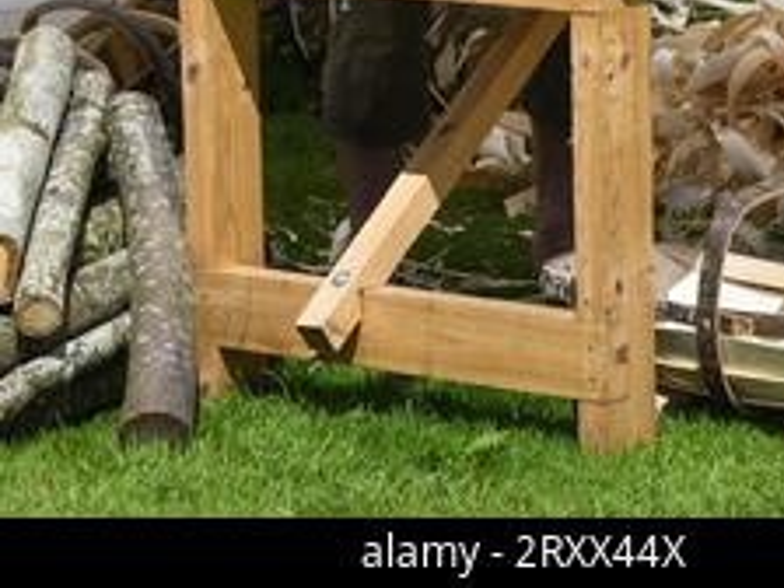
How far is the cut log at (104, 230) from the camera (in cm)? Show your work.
Edges: (102, 200), (102, 258)
Actual size ≈ 7.5 cm
Size in pixels = 258 − 200 = 58 px
Focal length ≈ 5480 px
Depth = focal length × actual size ÷ size in pixels = 5480 × 7.5 ÷ 58 = 708.6 cm
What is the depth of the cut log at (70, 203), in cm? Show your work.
Edges: (96, 64), (31, 340)
Actual size ≈ 36.3 cm
Size in pixels = √((96 − 31)² + (340 − 64)²) = 284 px
Depth = focal length × actual size ÷ size in pixels = 5480 × 36.3 ÷ 284 = 700.4 cm
